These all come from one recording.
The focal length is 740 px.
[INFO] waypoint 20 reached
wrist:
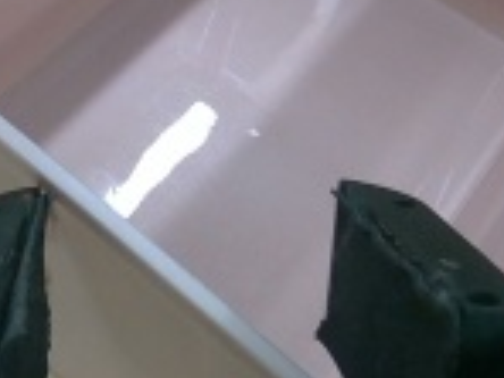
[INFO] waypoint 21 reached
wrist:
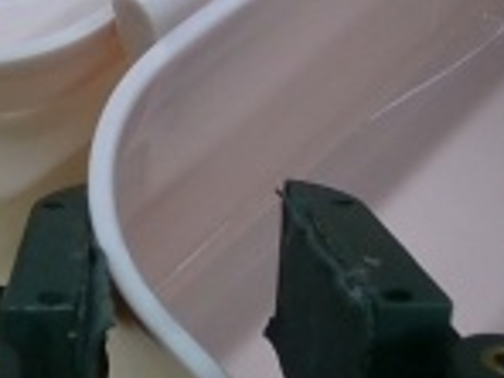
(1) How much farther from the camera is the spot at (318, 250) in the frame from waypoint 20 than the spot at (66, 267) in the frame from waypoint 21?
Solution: 165 mm.
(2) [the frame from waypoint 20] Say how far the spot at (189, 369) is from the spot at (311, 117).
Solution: About 166 mm.
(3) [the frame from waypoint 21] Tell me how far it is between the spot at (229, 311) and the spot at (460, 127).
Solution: About 104 mm.
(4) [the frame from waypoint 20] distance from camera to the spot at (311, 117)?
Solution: About 267 mm.
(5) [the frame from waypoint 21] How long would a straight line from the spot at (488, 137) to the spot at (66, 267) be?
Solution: About 207 mm.
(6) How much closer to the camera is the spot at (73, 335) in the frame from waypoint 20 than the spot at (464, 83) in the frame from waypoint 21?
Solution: 104 mm.
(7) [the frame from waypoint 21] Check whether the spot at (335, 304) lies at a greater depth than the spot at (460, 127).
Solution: No.
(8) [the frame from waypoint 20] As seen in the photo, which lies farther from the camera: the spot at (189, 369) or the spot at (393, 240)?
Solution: The spot at (189, 369).
